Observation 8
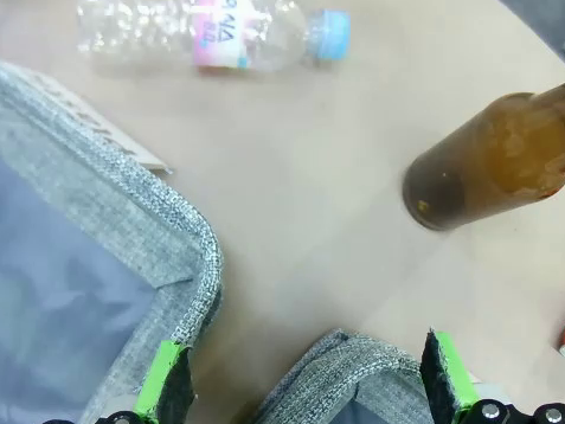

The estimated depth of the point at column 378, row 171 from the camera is 11.1 in.
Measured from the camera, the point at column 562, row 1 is 55.0 in away.
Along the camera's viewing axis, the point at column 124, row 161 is 6.9 in out.
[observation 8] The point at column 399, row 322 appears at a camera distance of 10.5 in.
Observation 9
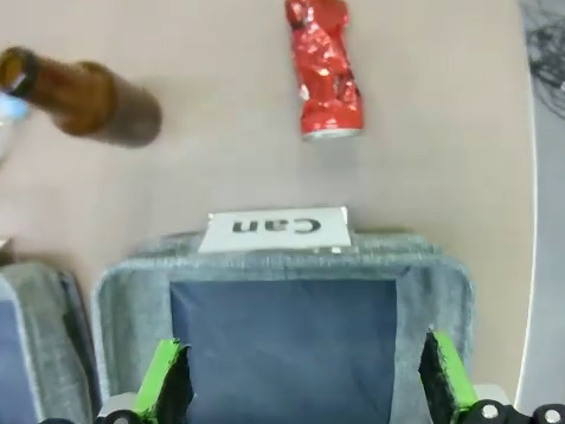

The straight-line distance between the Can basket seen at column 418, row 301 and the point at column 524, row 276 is 4.7 in.
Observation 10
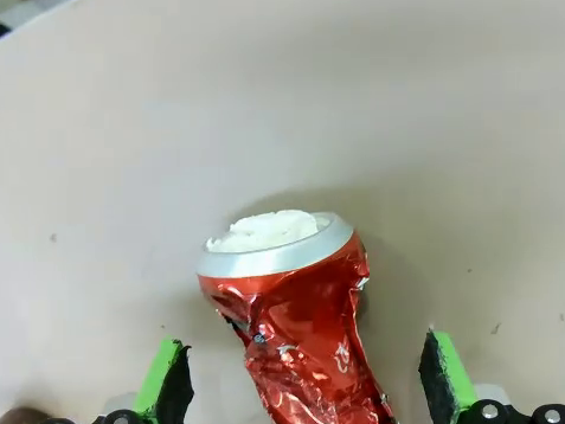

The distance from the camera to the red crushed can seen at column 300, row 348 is 5.1 in.
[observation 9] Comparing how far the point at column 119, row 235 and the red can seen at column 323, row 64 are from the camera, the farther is the point at column 119, row 235.
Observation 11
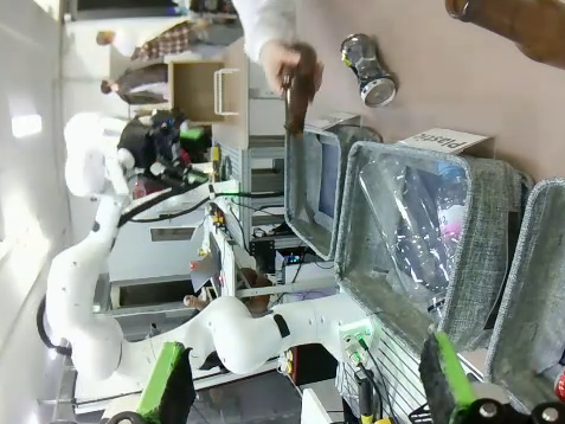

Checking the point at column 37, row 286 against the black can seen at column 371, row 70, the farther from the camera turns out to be the point at column 37, row 286.
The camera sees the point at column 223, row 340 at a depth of 37.7 in.
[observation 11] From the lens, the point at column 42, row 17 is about 168.9 in away.
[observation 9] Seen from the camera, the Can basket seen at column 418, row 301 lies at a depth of 13.9 in.
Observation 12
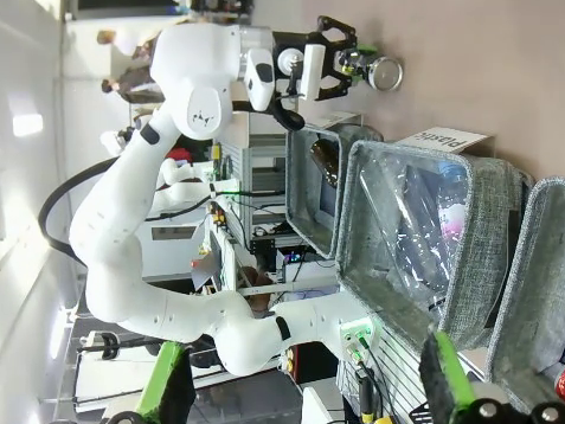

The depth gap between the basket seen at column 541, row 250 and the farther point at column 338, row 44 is 11.7 in.
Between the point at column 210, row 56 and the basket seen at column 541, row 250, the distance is 19.3 in.
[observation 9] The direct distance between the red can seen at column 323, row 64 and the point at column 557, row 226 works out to 46.8 in.
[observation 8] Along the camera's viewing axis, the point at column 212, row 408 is 9.5 in out.
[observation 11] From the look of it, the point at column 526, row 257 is 13.2 in from the camera.
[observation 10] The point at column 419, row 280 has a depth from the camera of 6.5 in.
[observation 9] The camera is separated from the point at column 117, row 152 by 14.8 in.
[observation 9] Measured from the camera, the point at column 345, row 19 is 13.4 in away.
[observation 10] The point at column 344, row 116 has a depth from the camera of 6.2 in.
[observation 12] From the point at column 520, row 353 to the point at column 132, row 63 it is 205.5 in.
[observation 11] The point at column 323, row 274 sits 100.5 in from the camera.
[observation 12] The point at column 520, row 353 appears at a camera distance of 15.1 in.
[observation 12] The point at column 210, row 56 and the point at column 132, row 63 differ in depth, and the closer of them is the point at column 210, row 56.
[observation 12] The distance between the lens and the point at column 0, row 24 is 118.3 in.
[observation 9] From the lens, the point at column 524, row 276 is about 14.5 in away.
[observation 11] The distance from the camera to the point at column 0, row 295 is 107.0 in.
